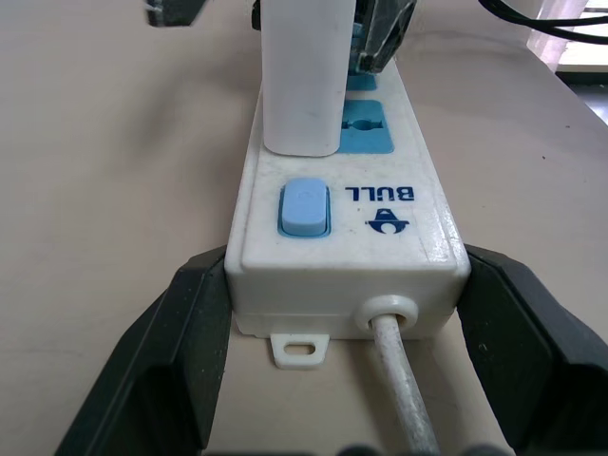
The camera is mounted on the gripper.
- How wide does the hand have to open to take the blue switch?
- 12 mm
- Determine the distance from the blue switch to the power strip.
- 12 mm
